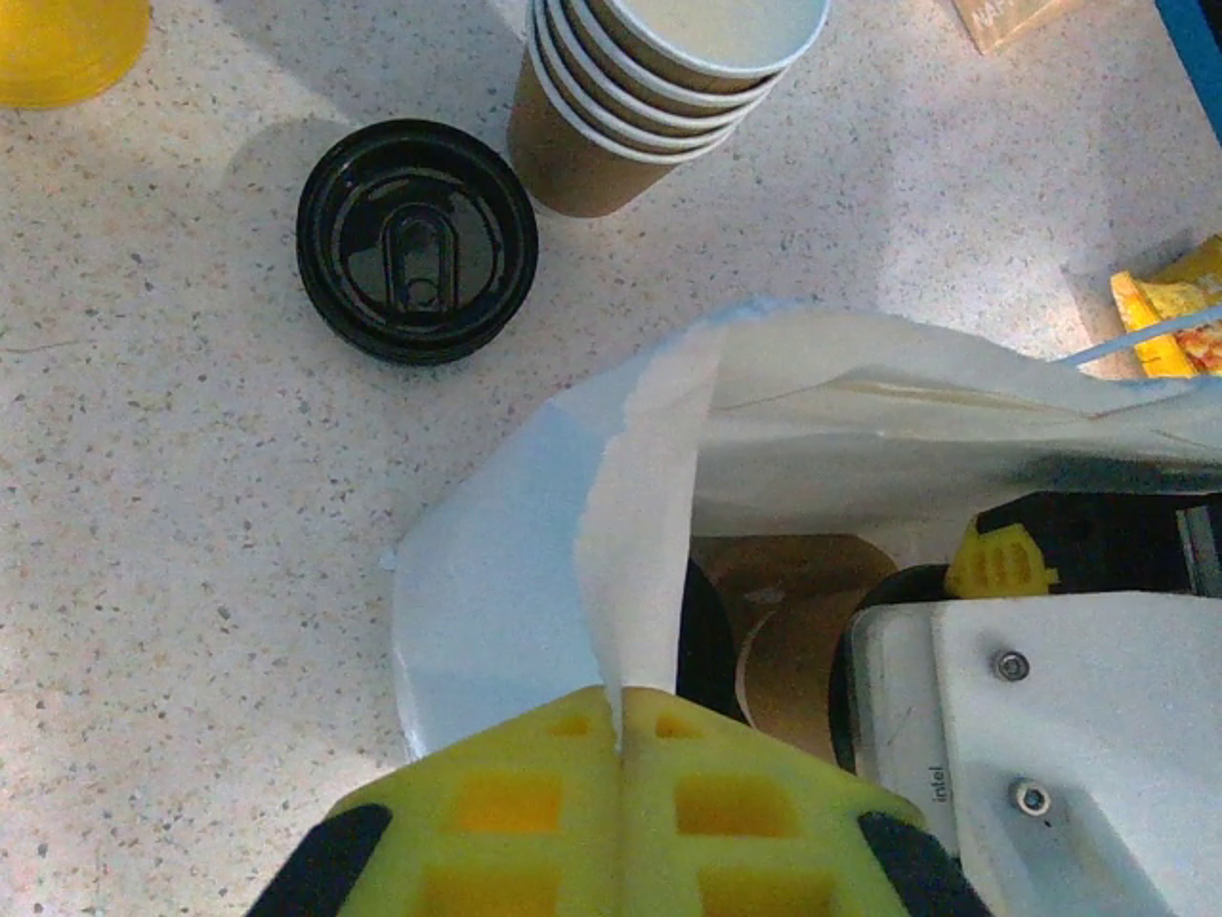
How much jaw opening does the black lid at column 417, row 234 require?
9.0 cm
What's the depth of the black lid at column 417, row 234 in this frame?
29.7 cm
